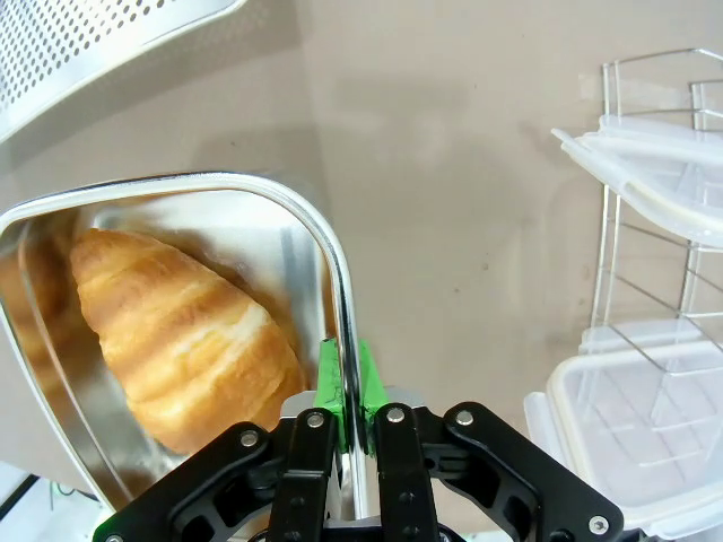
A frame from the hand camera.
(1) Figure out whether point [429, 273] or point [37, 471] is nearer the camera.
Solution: Point [429, 273]
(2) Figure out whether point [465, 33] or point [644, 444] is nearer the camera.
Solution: Point [644, 444]
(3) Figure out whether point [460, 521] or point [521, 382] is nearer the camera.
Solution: Point [521, 382]
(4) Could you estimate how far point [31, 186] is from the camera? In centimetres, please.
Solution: 28.7 centimeters
